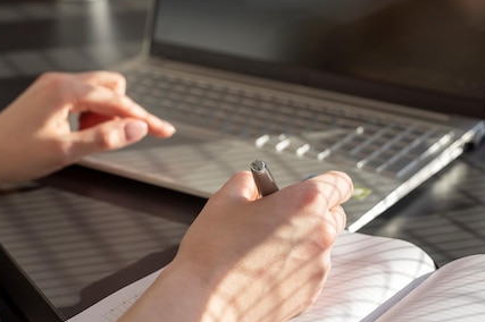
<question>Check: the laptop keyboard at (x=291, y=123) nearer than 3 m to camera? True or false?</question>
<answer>True.</answer>
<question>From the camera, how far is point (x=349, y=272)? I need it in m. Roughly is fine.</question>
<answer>1.0 m.</answer>
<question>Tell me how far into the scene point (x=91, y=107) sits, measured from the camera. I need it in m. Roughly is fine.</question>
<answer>1.2 m.</answer>
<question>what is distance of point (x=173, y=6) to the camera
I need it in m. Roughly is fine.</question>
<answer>1.4 m.</answer>
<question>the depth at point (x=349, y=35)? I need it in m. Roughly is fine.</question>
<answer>1.3 m.</answer>
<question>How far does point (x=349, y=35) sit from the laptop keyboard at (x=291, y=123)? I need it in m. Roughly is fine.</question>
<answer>0.1 m.</answer>
